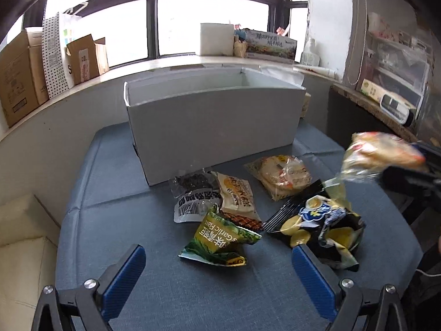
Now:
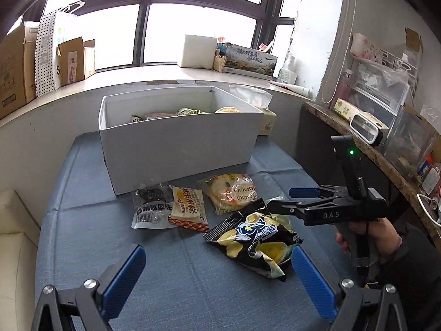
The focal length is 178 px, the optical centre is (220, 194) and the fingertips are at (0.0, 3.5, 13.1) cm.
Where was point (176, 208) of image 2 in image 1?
[226, 198]
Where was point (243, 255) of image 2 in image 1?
[311, 246]
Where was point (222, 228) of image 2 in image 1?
[282, 216]
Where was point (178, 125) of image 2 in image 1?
[216, 101]
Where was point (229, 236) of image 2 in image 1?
[293, 224]
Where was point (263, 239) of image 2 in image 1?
[333, 225]
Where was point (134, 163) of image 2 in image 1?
[171, 147]
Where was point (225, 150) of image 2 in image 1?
[269, 130]
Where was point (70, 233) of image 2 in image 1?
[97, 232]
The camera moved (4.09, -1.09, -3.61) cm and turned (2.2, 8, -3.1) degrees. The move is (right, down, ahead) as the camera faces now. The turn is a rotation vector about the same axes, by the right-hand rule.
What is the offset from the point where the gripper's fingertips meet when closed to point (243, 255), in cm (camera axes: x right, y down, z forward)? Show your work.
In image 1: (311, 246)
Lens distortion: too large to triangulate
Depth ≈ 20.8 cm
Right of the camera ≈ 2.8 cm
Down from the camera ≈ 7.6 cm
From the fingertips = (right, down, depth) − fingertips = (2.8, 7.6, 20.8) − (0.0, 3.5, 13.1) = (2.8, 4.1, 7.7) cm
If I closed now, would that point be between the fingertips? no
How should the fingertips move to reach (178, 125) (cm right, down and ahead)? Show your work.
In image 1: (216, 101)
Lens distortion: too large to triangulate
Depth ≈ 24.0 cm
Right of the camera ≈ -6.1 cm
Down from the camera ≈ -10.0 cm
From the fingertips = (right, down, depth) − fingertips = (-6.1, -10.0, 24.0) − (0.0, 3.5, 13.1) = (-6.1, -13.5, 10.9) cm
If I closed now, would that point be between the fingertips? no
